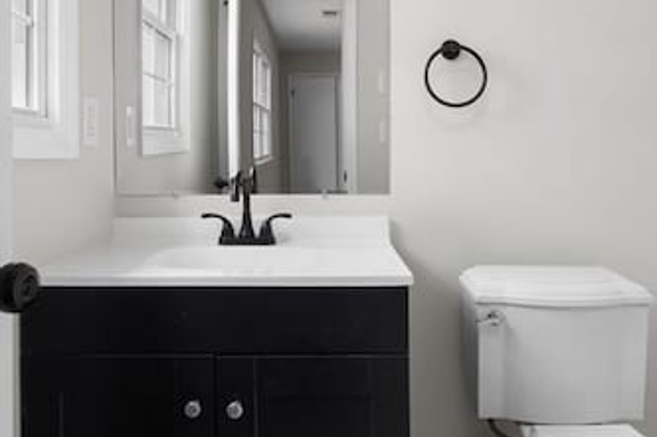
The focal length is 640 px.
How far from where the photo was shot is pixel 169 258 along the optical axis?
5.62 feet

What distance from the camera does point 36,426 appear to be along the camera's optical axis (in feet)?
4.64

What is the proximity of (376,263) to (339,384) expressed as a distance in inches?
12.4

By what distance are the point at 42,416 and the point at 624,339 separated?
4.54ft

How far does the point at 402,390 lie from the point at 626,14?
131 centimetres

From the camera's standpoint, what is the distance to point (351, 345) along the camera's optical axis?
1381 mm

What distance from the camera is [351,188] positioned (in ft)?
6.40

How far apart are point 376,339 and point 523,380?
1.59 feet

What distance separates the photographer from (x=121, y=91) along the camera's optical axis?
1903 mm

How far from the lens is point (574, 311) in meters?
1.61

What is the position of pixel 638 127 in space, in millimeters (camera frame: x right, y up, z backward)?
(934, 277, -1895)

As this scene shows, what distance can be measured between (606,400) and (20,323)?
4.59ft

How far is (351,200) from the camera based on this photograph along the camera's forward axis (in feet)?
6.40

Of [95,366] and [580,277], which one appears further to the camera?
[580,277]

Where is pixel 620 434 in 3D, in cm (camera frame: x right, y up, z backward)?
(68, -50, -153)

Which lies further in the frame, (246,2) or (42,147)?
(246,2)

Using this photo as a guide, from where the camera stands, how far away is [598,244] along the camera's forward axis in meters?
1.93

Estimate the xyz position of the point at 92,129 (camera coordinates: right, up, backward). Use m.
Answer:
(-0.66, 0.25, -1.77)

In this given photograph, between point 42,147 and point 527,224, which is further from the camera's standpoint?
point 527,224

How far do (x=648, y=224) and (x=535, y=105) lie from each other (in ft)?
1.63

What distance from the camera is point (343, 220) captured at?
193cm
